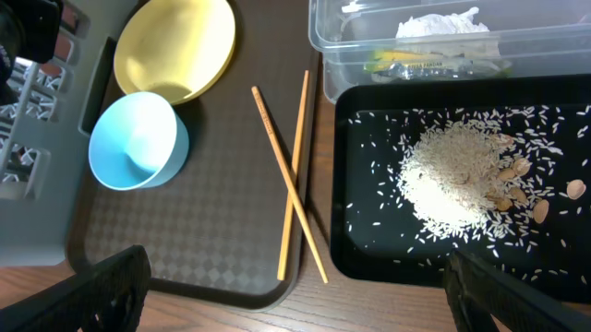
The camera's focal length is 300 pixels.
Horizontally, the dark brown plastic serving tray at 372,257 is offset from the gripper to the right.
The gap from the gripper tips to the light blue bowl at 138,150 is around thirty-six centimetres.
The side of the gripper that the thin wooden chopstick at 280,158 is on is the left.
